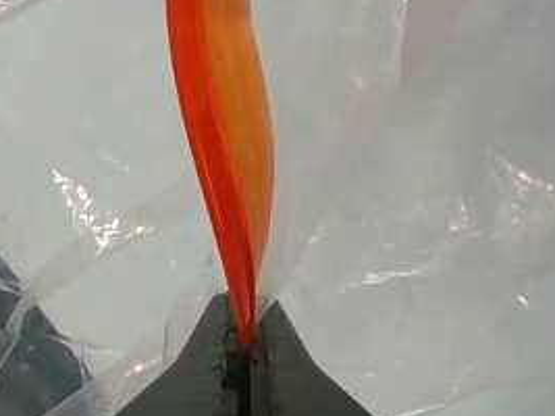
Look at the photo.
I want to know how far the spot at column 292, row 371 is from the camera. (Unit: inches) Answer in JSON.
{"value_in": 4.1}
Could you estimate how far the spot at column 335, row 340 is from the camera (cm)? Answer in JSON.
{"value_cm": 31.7}
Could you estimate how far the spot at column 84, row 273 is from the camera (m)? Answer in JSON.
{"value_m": 0.422}
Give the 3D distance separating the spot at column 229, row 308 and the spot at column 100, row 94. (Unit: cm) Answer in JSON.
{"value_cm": 27.6}
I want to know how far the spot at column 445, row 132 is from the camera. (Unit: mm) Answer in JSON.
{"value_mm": 280}
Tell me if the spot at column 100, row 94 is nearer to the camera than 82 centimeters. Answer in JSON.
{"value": true}
